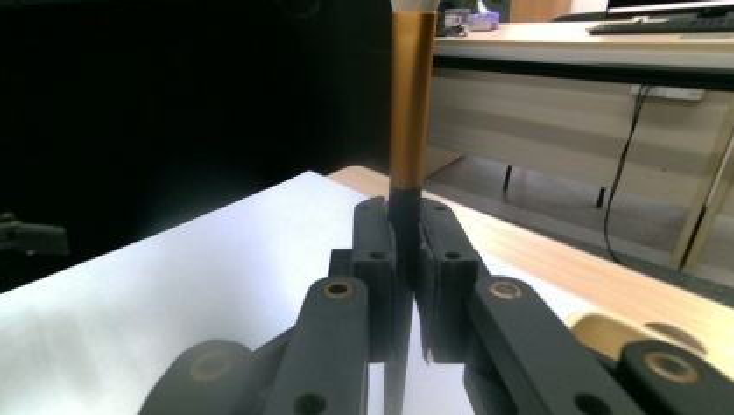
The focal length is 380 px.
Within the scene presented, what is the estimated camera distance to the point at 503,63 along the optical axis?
107.5 cm

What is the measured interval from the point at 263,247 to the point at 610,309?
15.52 inches

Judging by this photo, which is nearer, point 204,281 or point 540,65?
point 204,281

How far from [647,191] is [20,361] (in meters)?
1.560

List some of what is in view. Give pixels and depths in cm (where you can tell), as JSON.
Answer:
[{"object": "keyboard", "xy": [670, 25], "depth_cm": 121.9}, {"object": "desk", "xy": [591, 49]}]

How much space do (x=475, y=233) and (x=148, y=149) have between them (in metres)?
0.736

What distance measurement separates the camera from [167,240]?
526 mm

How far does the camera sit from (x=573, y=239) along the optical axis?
1511 mm

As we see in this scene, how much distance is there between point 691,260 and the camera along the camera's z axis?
126.6 cm

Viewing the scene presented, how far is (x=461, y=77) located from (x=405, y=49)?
5.397ft

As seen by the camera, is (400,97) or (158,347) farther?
(158,347)

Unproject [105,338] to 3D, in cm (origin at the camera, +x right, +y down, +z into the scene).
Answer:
(-25.9, 13.1, 37.6)

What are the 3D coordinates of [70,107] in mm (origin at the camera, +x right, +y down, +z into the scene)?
(-573, -193, 730)

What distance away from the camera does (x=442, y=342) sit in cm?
7.8

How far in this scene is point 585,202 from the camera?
1723 millimetres

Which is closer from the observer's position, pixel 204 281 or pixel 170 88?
pixel 204 281

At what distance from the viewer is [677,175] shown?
1.182 metres

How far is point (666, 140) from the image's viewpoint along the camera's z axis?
116.2cm
